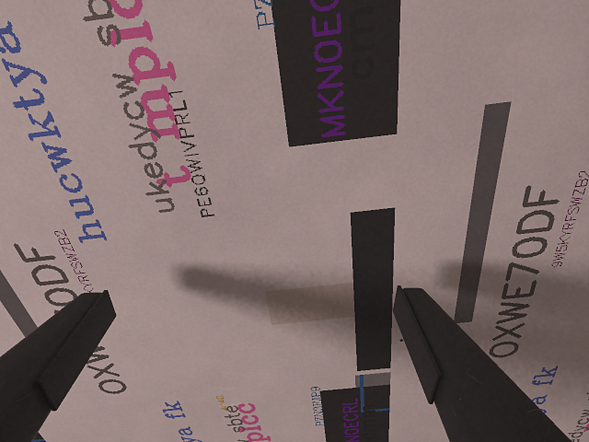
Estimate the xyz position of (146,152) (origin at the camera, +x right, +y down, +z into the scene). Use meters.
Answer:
(-0.038, -0.018, 0.086)

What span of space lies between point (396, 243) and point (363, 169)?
0.026 m

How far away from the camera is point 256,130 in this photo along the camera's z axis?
0.276ft

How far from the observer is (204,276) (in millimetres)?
105

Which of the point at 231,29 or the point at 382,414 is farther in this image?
the point at 382,414

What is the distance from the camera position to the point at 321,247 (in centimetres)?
10.1

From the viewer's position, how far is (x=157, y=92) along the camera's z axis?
0.080m

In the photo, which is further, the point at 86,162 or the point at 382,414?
the point at 382,414

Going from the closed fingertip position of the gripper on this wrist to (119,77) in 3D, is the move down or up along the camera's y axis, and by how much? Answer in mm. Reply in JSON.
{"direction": "up", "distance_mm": 55}

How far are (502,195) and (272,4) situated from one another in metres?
0.078

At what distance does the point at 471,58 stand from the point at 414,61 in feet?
0.044

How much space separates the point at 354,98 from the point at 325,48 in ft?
0.043

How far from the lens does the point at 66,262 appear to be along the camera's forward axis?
4.00 inches

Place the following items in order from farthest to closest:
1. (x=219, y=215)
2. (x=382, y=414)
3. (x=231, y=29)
(x=382, y=414) > (x=219, y=215) > (x=231, y=29)

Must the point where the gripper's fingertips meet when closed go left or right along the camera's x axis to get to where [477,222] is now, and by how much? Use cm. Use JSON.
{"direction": "right", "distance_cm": 6.5}

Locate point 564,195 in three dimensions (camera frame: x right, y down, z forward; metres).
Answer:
(0.077, -0.007, 0.094)

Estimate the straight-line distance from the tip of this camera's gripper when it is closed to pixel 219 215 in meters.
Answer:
0.026

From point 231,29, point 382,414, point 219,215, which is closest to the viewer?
point 231,29

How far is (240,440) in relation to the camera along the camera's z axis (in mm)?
147

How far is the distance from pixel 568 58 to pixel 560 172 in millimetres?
29

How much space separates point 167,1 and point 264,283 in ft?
0.256

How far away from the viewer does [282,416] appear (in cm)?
13.9

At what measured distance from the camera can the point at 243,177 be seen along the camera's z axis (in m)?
0.090

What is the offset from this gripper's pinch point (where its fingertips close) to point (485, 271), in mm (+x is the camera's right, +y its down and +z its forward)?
(72, -5, 17)

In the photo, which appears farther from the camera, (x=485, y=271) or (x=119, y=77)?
(x=485, y=271)

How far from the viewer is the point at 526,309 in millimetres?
114

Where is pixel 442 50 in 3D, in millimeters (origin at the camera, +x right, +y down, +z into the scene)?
(34, -39, 76)
